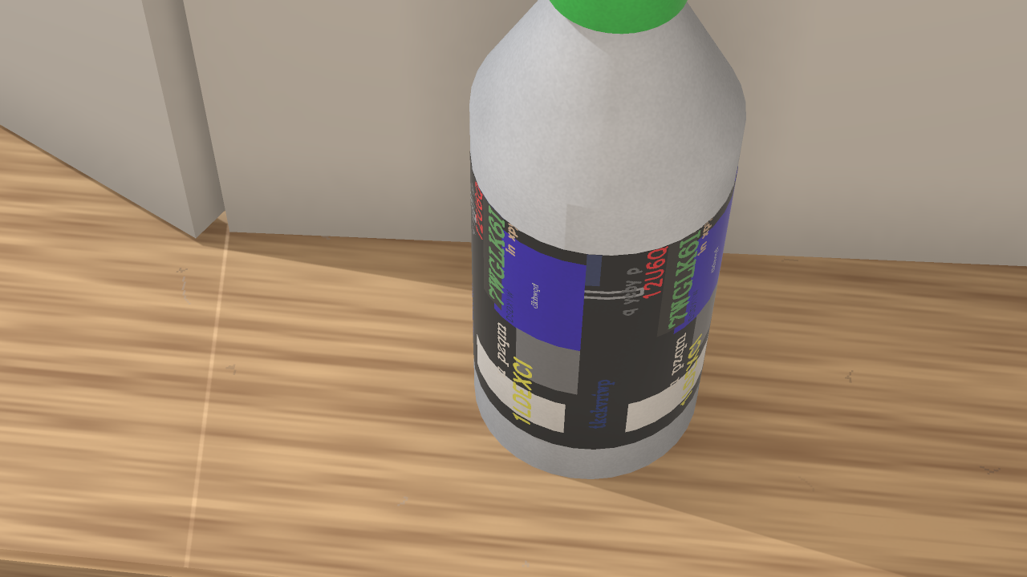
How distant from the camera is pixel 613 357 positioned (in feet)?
1.281

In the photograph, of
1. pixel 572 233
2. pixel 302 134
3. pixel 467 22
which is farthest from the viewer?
pixel 302 134

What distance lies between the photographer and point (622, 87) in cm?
33.7

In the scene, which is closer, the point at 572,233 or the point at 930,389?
the point at 572,233

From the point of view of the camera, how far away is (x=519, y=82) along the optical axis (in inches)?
13.68

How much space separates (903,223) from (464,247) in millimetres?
126

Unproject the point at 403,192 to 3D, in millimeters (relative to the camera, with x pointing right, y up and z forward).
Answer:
(-31, 27, 467)

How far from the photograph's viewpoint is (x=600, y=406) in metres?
0.407

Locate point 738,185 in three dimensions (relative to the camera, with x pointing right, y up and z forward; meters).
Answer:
(0.063, 0.029, 0.458)

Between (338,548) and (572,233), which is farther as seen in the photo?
(338,548)

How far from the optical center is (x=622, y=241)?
35.6 cm

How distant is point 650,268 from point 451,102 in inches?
3.80

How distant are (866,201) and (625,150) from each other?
14.1cm

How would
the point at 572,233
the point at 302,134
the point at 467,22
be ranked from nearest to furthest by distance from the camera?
the point at 572,233 → the point at 467,22 → the point at 302,134

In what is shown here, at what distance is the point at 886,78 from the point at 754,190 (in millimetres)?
54

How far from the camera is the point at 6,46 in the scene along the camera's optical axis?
1.532 ft

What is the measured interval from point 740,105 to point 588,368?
75mm

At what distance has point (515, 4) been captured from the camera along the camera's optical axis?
1.339 ft

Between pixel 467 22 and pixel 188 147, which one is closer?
pixel 467 22

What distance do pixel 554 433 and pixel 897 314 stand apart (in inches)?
4.50

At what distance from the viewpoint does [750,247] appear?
1.572 ft

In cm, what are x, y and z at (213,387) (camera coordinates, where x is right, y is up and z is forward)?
(-8.2, -2.7, 45.1)

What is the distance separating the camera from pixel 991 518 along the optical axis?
0.429 meters
